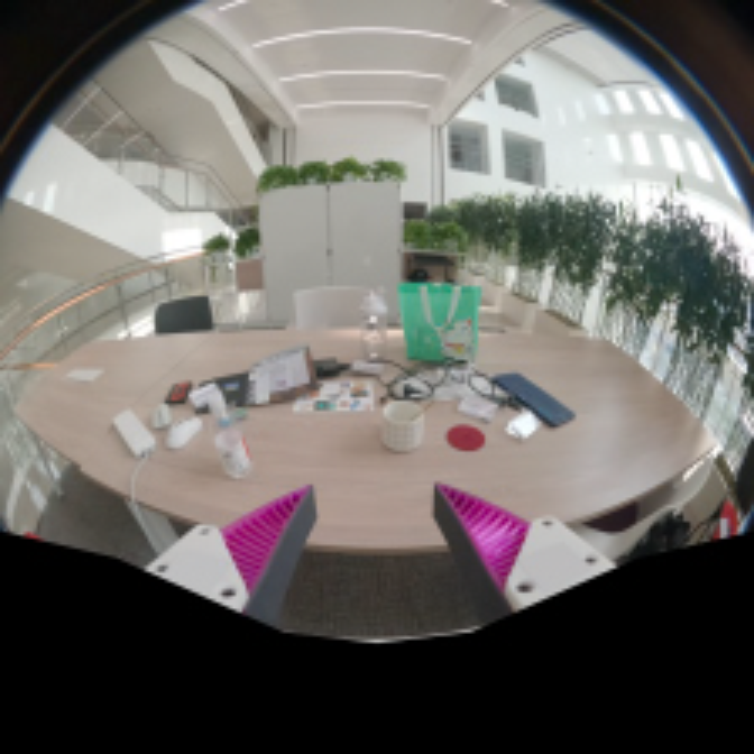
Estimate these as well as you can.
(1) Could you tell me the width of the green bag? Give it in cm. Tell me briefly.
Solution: It's about 24.0 centimeters across.
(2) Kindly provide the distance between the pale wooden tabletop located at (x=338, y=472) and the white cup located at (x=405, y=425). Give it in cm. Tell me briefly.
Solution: Roughly 16.2 centimeters in a straight line.
